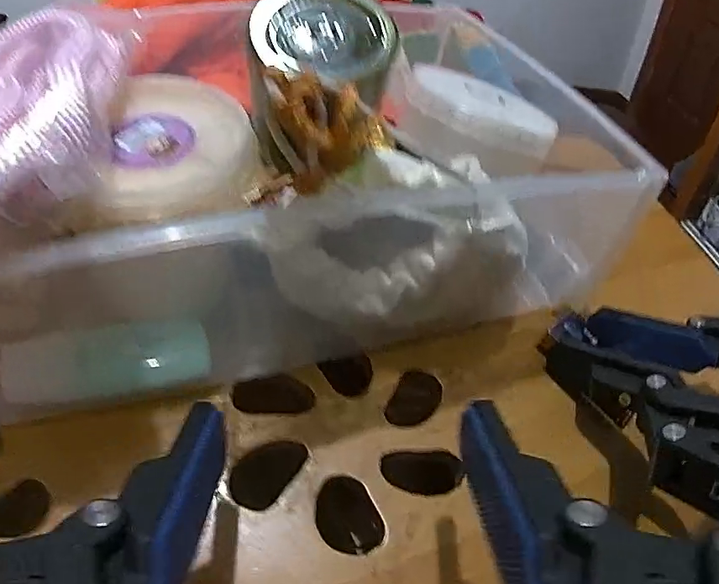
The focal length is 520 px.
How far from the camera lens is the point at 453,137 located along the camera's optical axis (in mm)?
181

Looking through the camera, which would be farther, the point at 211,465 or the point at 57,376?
the point at 57,376

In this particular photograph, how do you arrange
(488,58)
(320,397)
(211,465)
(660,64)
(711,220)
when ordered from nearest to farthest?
(211,465) → (320,397) → (488,58) → (711,220) → (660,64)

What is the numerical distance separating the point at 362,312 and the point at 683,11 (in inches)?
97.10

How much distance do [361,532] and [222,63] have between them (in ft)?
0.695

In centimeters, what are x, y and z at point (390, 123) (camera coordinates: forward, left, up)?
(20.3, -1.3, 6.9)

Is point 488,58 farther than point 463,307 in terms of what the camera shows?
Yes

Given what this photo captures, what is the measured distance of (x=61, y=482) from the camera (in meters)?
0.133

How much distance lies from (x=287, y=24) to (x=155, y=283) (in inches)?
2.91

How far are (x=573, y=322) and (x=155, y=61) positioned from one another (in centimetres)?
22.1

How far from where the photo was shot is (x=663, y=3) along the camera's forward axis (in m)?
1.818

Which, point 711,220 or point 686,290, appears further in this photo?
point 711,220

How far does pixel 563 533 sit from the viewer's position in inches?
2.83

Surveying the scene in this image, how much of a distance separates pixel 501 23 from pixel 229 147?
2132 millimetres

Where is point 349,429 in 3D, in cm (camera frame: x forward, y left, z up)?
(16.5, 0.3, -4.5)

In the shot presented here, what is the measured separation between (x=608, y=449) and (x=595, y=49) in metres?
2.485

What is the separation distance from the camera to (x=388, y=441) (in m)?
0.164

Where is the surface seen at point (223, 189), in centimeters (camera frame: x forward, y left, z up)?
(13.9, 3.8, 2.9)

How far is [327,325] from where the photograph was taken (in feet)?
0.532

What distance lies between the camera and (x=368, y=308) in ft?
0.540

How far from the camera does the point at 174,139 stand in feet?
0.472

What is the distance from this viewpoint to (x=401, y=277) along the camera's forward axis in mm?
160

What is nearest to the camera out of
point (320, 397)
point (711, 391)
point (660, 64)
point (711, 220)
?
point (320, 397)
